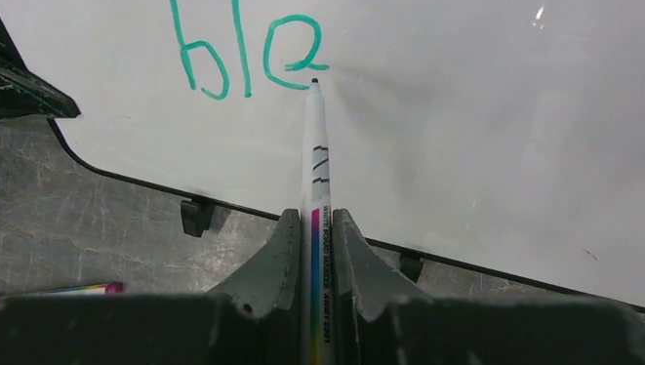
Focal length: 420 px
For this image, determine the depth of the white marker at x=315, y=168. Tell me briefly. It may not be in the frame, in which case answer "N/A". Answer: 0.148 m, roughly.
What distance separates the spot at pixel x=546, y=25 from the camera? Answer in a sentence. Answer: I'd estimate 0.155 m.
